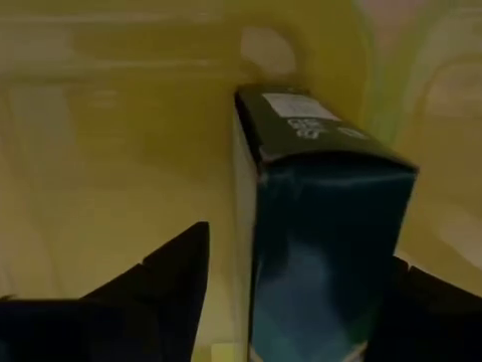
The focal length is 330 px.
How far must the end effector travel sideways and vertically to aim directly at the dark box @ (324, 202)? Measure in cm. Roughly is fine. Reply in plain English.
1 cm to the right and 3 cm up, then it's aligned.
